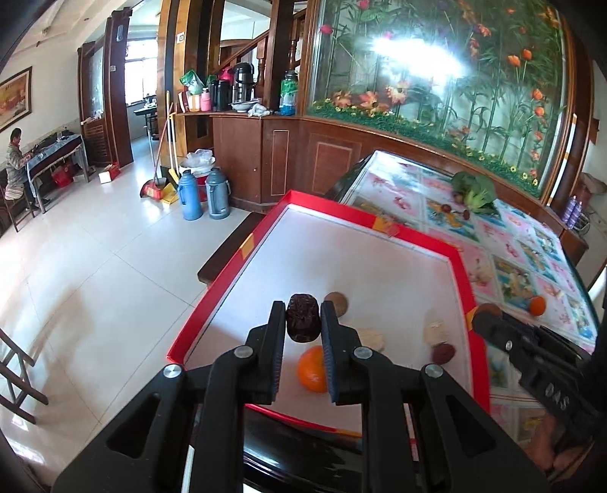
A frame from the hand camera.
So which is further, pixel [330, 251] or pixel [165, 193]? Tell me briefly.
Comparing how far pixel [330, 251] and pixel [165, 193] are from the camera, the farther is pixel [165, 193].
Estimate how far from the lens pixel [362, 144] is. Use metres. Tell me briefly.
The estimated depth of pixel [362, 144] from the camera is 1.276 m.
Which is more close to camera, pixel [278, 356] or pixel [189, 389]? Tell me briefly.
Between pixel [278, 356] and pixel [189, 389], the one that comes first in depth is pixel [189, 389].
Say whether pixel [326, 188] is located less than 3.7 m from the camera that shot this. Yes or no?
Yes
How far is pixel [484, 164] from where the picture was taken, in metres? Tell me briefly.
From the viewpoint of this photo, pixel [484, 164] is 1.044 m away.
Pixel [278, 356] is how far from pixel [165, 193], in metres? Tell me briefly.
Measured in 3D, the distance from pixel [165, 193] to pixel [278, 356] is 2.184 m.
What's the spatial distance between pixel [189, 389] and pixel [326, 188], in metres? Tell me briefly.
The actual distance between pixel [189, 389] and pixel [326, 188] is close to 1.576 m.
